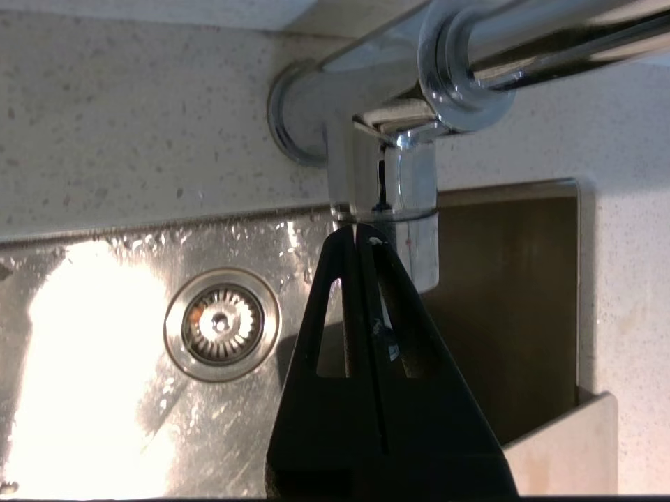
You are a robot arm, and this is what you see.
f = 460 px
Pixel (107, 148) is at a depth of 199 mm.
The distance from the camera to pixel (69, 69) comes out to 190 mm.
Comparing how far pixel (194, 94) and pixel (665, 261) are from the camera, the nearer is pixel (194, 94).
From where the picture was taken, pixel (188, 150) is about 218 mm away.
The camera sees pixel (182, 67) at a depth of 215 mm.
The estimated depth of pixel (204, 41) from the camera is 220 mm.
